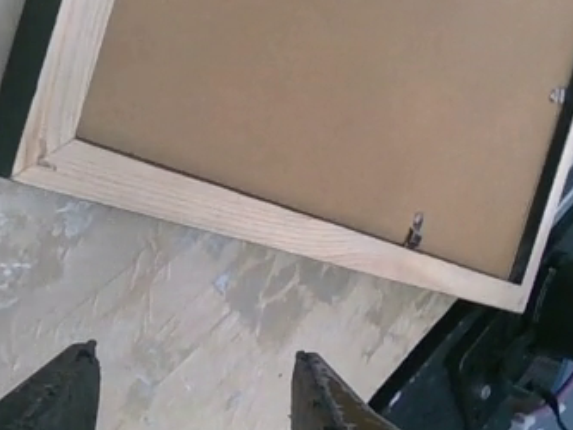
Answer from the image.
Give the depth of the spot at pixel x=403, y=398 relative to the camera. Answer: 405 mm or so.
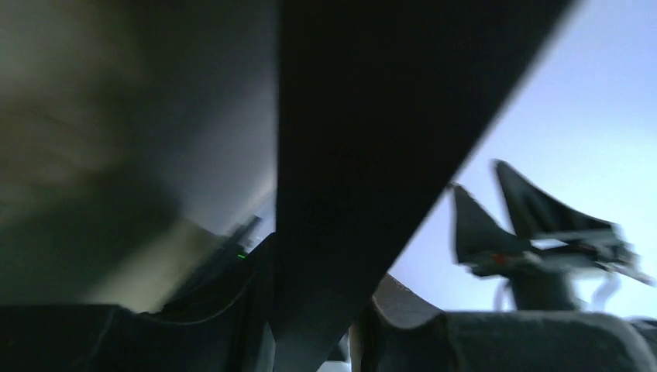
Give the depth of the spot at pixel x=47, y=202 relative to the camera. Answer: 60 mm or so.
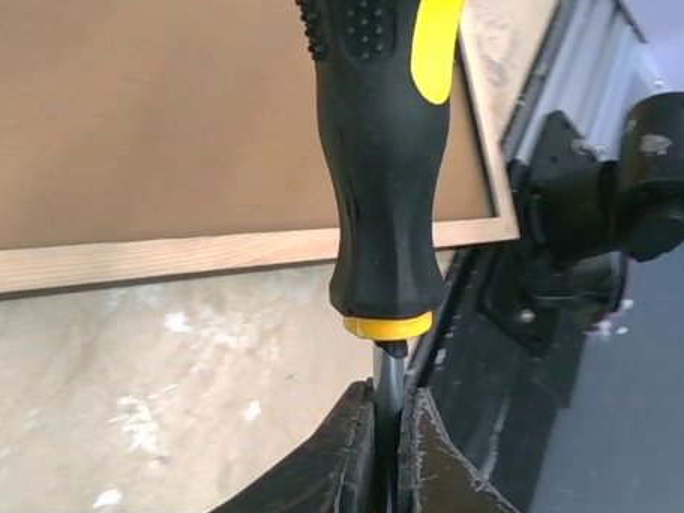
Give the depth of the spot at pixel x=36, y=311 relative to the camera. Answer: 263 mm or so.
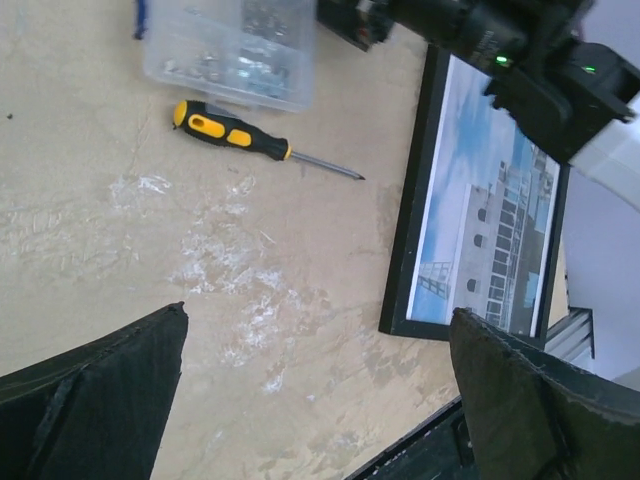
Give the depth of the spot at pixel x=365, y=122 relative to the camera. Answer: 462 mm or so.
